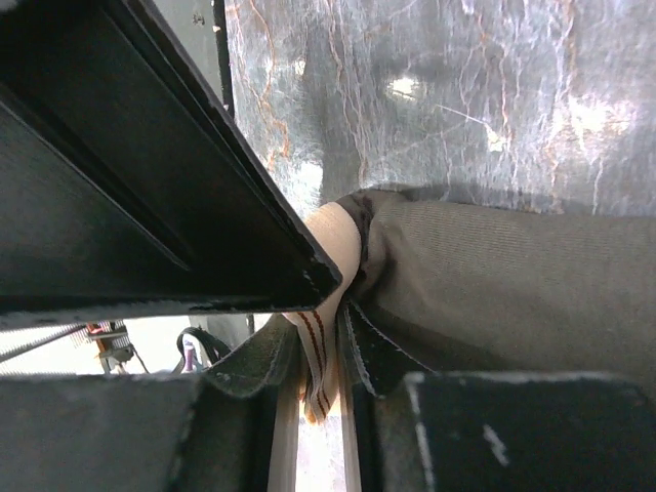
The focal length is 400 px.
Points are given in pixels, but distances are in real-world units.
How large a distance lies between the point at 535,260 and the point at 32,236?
100 mm

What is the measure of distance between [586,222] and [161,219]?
85 millimetres

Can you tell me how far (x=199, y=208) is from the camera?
8.0cm

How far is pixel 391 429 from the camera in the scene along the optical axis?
0.046 metres

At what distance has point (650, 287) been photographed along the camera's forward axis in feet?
0.246

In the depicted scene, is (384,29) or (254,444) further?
(384,29)

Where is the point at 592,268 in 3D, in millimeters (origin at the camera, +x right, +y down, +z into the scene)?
(54, 4, 81)

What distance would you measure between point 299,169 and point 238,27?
60 mm

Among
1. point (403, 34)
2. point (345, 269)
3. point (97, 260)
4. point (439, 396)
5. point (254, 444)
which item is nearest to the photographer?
point (439, 396)

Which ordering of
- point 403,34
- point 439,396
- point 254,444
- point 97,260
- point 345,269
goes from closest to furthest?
point 439,396 → point 254,444 → point 97,260 → point 403,34 → point 345,269

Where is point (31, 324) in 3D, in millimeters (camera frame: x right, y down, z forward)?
(-50, 13, 68)

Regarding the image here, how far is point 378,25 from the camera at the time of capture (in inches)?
4.09

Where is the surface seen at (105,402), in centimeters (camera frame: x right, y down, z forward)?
(-1.8, 1.3, 3.3)

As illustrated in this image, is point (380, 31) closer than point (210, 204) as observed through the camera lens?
No

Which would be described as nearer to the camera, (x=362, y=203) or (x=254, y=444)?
(x=254, y=444)

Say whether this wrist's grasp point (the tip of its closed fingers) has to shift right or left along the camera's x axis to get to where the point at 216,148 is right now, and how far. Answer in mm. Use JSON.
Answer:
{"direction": "left", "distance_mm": 19}

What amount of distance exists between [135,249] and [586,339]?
9.6cm

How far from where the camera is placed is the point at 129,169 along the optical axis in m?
0.073

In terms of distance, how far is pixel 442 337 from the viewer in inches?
4.59

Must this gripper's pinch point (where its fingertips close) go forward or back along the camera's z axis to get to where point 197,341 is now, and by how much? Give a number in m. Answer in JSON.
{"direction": "forward", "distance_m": 0.169}

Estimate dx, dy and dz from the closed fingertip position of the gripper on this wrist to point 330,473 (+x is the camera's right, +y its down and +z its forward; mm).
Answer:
(5, 115, 90)

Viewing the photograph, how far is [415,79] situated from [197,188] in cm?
6.1

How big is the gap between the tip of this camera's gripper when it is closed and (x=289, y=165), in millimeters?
55

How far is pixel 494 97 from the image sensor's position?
3.42 inches

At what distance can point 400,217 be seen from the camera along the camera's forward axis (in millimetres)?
116

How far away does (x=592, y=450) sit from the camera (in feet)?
0.099
